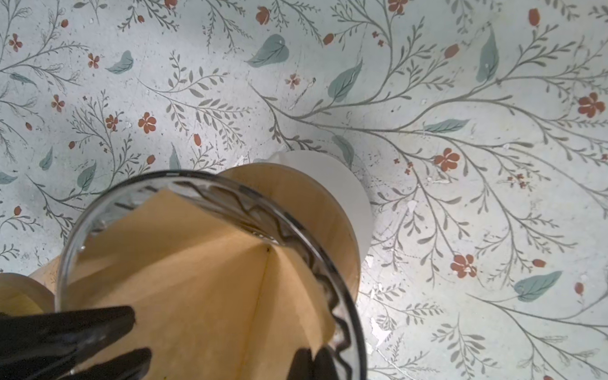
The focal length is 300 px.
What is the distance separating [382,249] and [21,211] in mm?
357

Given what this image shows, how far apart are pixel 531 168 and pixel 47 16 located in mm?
404

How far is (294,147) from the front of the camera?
23.9cm

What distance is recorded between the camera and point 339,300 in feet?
0.277

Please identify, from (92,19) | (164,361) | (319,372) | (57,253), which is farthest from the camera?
(57,253)

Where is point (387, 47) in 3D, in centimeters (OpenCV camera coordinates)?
(5.9, -9.3, 21.1)

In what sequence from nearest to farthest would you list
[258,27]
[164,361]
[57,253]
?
[164,361] → [258,27] → [57,253]

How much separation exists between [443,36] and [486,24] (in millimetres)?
27

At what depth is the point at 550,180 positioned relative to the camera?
199 millimetres

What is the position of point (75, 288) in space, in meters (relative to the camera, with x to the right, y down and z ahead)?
(-0.077, 0.032, 0.106)

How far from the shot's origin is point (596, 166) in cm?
19.1

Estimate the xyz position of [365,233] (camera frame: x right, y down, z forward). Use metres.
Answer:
(0.046, 0.031, 0.227)

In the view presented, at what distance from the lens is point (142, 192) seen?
9.7 cm

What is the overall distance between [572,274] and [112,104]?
1.254 ft

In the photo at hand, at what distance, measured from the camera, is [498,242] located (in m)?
0.214

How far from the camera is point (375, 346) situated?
25.1 centimetres

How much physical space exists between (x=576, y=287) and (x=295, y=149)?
0.223 metres

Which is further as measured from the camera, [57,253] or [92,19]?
[57,253]

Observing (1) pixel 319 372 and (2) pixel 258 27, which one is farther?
(2) pixel 258 27

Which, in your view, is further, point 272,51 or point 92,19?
point 92,19

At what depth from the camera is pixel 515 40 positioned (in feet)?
0.628

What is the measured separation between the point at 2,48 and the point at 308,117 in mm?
293

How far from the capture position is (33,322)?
81mm
